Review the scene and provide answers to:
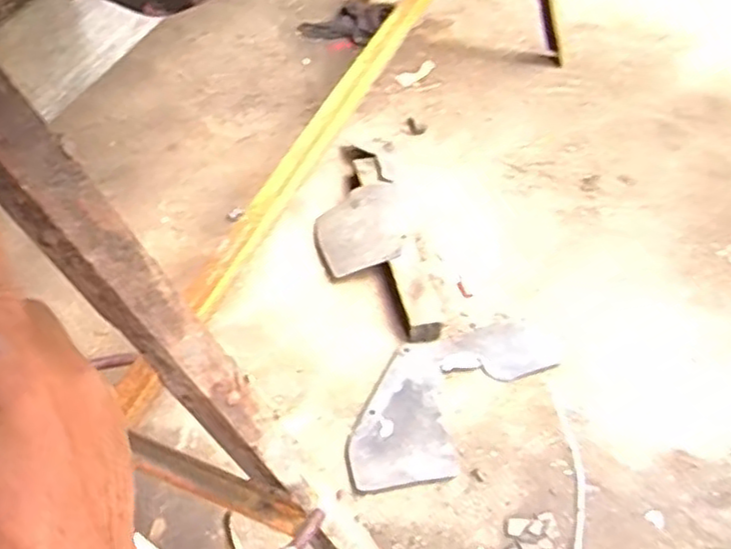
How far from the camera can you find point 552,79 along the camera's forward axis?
1.30 meters

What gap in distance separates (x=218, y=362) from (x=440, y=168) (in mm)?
699

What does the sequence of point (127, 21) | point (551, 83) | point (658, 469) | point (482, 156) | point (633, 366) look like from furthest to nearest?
1. point (551, 83)
2. point (482, 156)
3. point (633, 366)
4. point (658, 469)
5. point (127, 21)

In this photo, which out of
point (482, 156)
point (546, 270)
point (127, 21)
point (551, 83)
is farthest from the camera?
point (551, 83)

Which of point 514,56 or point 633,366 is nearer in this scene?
point 633,366

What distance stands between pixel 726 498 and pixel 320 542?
469 millimetres

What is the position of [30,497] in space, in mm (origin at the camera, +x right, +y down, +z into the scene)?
(-119, 79, 244)

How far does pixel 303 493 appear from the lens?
606 millimetres

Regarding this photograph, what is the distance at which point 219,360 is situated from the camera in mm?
521

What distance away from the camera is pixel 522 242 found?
1.05m

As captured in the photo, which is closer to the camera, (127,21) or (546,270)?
(127,21)

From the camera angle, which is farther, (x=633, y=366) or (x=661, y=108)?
(x=661, y=108)

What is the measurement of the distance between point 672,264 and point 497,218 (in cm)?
26.1

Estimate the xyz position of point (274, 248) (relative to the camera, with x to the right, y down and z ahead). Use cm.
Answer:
(-13.4, -3.8, 101.4)

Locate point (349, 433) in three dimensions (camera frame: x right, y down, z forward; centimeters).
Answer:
(-2.0, 19.4, 84.3)

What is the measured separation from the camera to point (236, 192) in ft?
3.59

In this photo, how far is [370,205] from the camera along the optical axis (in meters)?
1.05

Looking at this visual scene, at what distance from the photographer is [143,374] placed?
0.68m

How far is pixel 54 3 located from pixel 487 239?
29.25 inches

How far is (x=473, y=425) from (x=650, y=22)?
994 mm

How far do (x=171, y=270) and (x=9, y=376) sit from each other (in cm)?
77.9

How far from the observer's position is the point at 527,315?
3.147 ft

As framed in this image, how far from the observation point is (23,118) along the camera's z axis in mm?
387
